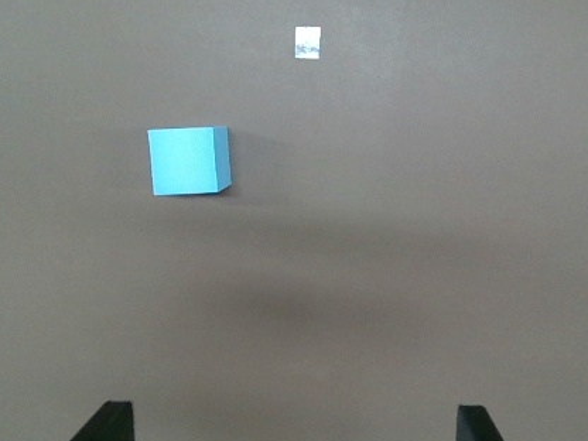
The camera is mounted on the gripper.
I'd like the distance from the camera to the point at (96, 68).

55.5 cm.

I'd like to know the distance between the point at (106, 197) and the point at (146, 331).

15.1 cm.

Guess how far the point at (520, 378) is from the lens.

58.7 cm.

What distance is there between the point at (20, 253) and the point at (520, 378)?

55.7 cm.

Distance of the point at (96, 68) relative to the point at (10, 9)?

9.9 cm.

Camera distance of the point at (229, 215)?

57.6 cm.

